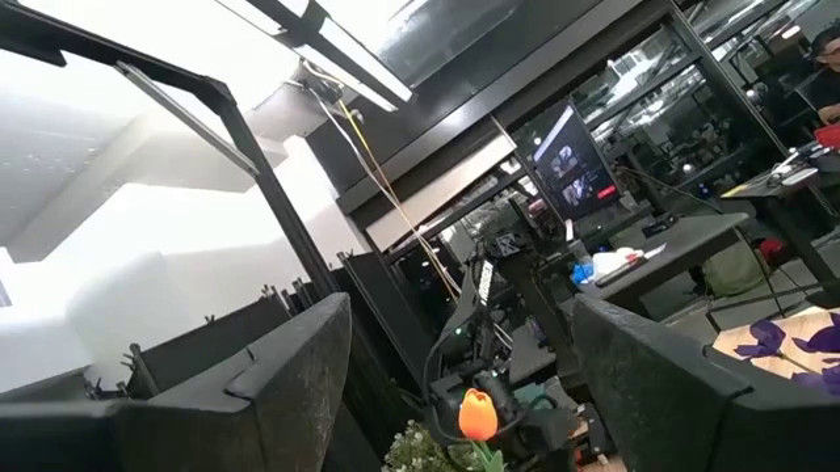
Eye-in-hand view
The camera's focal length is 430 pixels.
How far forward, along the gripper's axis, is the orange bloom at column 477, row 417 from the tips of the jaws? Close to 29.6 centimeters.
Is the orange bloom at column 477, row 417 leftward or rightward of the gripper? I'm going with right.
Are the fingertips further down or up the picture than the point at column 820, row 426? In the picture, the fingertips appear further up.
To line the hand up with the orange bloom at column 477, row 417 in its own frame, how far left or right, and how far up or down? It's 4.6 centimeters to the right and 31.9 centimeters down.
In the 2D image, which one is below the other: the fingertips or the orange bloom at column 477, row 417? The orange bloom at column 477, row 417 appears below the fingertips in the 2D image.
